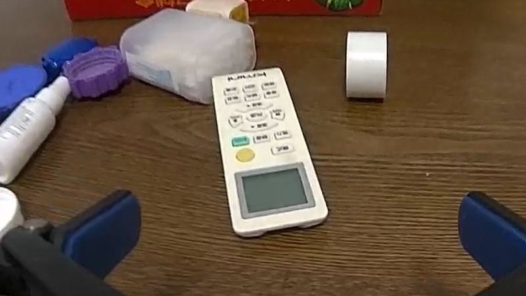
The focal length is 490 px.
If the arm's fingers were set just wide enough for the smooth white tape roll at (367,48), would they be too wide for the long white remote?
Answer:
no
In a 1x2 grid whose cells are indexed by increasing x, which cell contains the smooth white tape roll, column 1 or column 0?
Answer:
column 1
Would it be wrong to call the smooth white tape roll the smaller one compared with the long white remote?
Answer:
no
Scanning the photo from top to bottom, which of the smooth white tape roll or the long white remote would you reach last?
Answer:
the long white remote
Turned a quarter turn clockwise, would the smooth white tape roll sit above the long white remote in the picture?
Answer:
no
